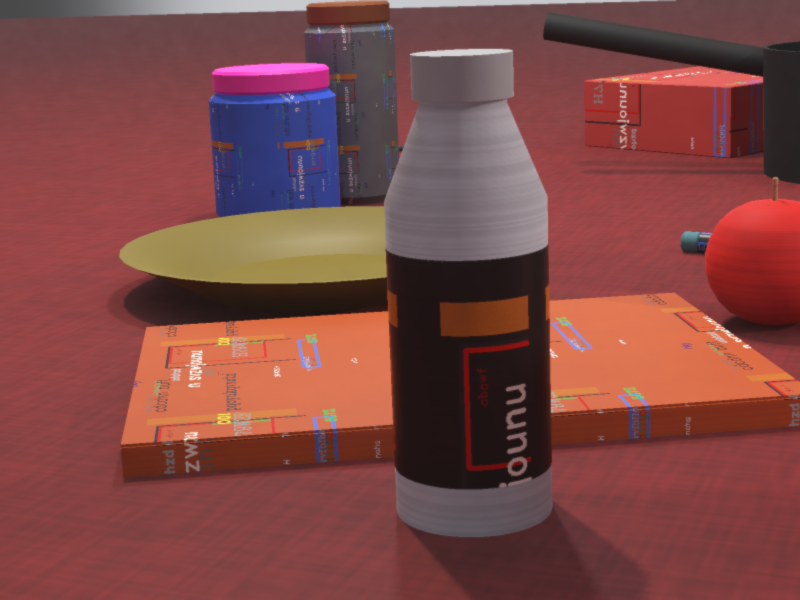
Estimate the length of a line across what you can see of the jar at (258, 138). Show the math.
Real size ~ 8.3 cm
Edges: (211, 142), (336, 134)
Size in pixels = sqrt((336 - 211)**2 + (142 - 134)**2) = 125 px
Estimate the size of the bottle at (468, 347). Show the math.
Real size ~ 14.3 cm
Edges: (462, 49), (473, 536)
Size in pixels = sqrt((473 - 462)**2 + (536 - 49)**2) = 487 px
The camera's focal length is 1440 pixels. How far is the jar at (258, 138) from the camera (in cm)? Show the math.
Depth = focal length * real size / size in pixels = 1440 * 8.3 / 125 = 95.6 cm
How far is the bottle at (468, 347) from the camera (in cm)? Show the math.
Depth = focal length * real size / size in pixels = 1440 * 14.3 / 487 = 42.3 cm
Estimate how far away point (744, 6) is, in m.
4.415
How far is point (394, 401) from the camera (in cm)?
43.7
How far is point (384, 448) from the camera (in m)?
0.500
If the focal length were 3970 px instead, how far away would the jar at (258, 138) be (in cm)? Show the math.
Depth = focal length * real size / size in pixels = 3970 * 8.3 / 125 = 263.6 cm
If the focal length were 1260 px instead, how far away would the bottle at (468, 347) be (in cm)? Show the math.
Depth = focal length * real size / size in pixels = 1260 * 14.3 / 487 = 37.0 cm
